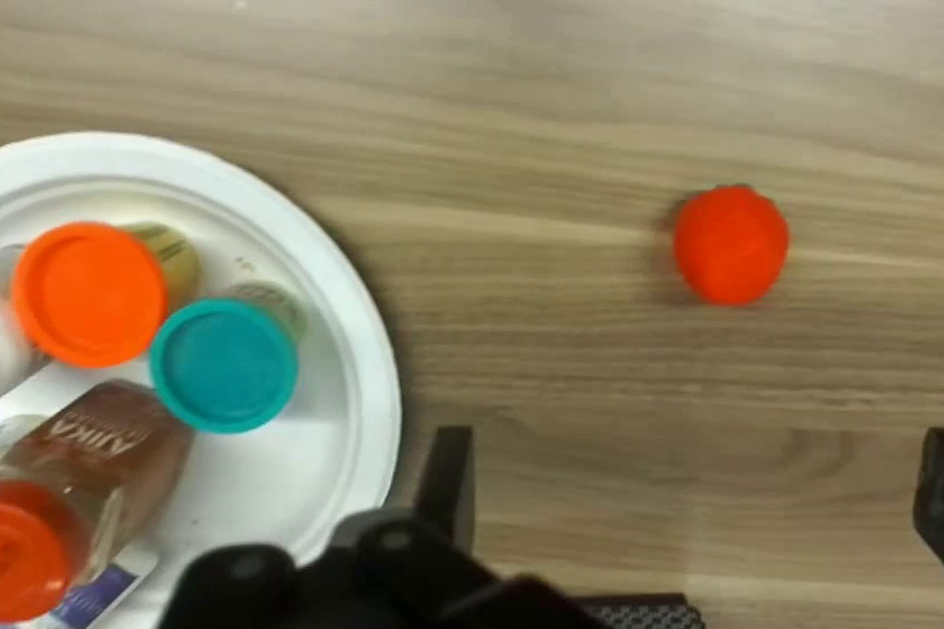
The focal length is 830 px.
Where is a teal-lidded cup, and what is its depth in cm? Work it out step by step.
Position in the image: (223, 367)
Endpoints: (172, 314), (275, 416)
Size in pixels = √((275 - 172)² + (416 - 314)²) = 145 px
Physical size ≈ 5.0 cm
Depth = focal length · physical size / size in pixels = 830 · 5.0 / 145 = 28.6 cm
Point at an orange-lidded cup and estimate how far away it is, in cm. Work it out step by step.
Position in the image: (91, 295)
Endpoints: (105, 224), (105, 366)
Size in pixels = 366 - 224 = 142 px
Physical size ≈ 5.1 cm
Depth = focal length · physical size / size in pixels = 830 · 5.1 / 142 = 29.8 cm
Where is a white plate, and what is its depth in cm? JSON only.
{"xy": [378, 382], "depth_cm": 34.1}
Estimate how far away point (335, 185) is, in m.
0.337
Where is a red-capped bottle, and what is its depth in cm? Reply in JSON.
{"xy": [66, 496], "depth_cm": 27.2}
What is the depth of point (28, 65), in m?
0.321
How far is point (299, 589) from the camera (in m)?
0.109
